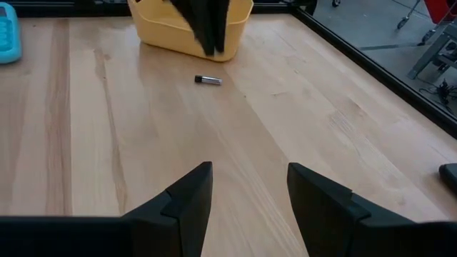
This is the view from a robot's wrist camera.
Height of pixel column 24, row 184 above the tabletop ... 0.0 centimeters.
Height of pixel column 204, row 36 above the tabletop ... 10.6 centimeters.
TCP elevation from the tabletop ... 12.8 centimeters.
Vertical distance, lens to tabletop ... 21.8 centimeters.
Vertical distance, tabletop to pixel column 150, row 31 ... 3.2 centimeters.
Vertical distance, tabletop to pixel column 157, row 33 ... 3.2 centimeters.
